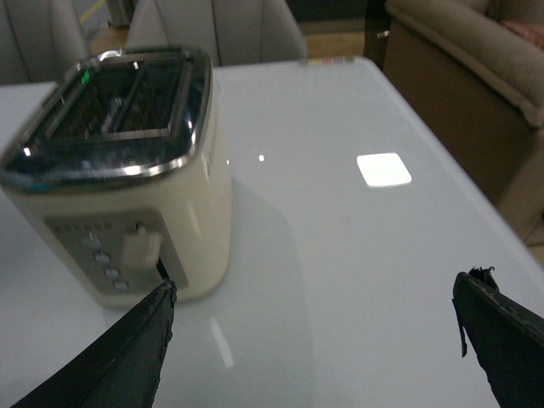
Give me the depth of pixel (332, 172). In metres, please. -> 0.519
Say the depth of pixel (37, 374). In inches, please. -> 12.7
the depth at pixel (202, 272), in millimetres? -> 321
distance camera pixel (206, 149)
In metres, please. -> 0.273
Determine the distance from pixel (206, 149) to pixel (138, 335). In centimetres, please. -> 21.2
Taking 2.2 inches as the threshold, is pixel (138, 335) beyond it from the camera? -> Yes.
